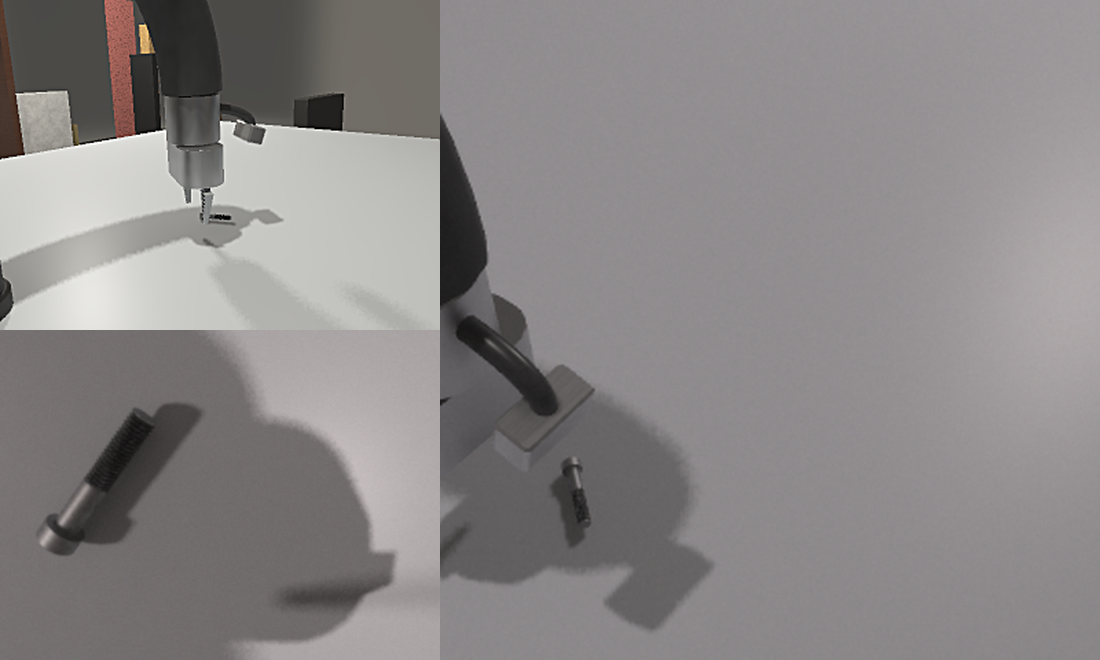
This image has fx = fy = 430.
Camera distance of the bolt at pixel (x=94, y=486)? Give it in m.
0.123 m
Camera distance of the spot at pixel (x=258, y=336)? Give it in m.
0.118 m
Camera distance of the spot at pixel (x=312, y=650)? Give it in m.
0.142 m
